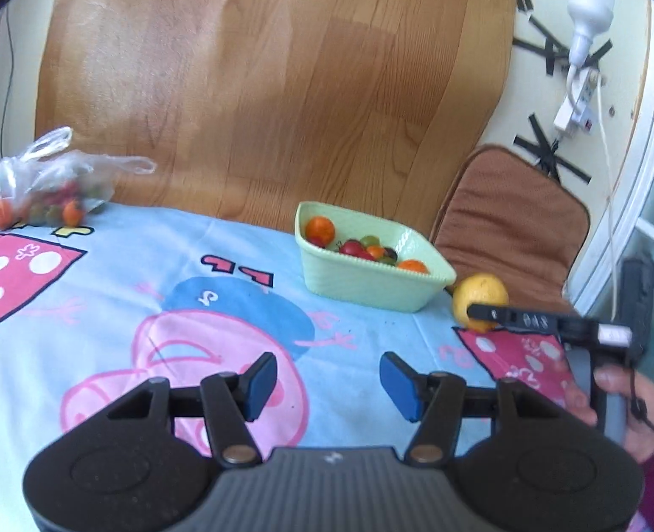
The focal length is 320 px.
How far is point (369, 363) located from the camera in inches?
9.51

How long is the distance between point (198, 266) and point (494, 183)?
45.2 cm

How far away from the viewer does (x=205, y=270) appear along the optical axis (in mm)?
293

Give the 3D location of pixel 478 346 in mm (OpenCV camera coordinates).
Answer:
(162, 84, 302)

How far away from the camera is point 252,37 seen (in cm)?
33.5

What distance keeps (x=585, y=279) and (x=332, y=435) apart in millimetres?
701

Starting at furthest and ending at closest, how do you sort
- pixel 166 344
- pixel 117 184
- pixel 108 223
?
pixel 117 184 > pixel 108 223 > pixel 166 344

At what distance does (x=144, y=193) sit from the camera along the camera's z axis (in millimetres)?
402

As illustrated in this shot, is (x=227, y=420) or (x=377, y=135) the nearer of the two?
(x=227, y=420)

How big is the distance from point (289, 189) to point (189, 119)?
0.615 ft

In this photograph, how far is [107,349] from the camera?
0.575ft

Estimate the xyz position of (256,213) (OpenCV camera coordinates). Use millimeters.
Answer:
(-103, -78, 453)

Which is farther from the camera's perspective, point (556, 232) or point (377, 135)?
point (556, 232)

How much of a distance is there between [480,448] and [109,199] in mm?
448

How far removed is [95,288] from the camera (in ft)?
0.724

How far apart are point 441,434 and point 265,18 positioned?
18.37 inches

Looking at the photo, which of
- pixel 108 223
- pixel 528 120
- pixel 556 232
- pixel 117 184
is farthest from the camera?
pixel 556 232

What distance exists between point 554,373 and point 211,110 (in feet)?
1.844

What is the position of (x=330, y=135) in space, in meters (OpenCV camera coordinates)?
(0.004, -0.184, 0.421)

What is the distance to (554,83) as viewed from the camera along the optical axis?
378mm

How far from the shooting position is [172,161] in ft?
1.385

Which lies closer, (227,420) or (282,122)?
(227,420)

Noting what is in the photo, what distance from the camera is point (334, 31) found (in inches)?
13.17
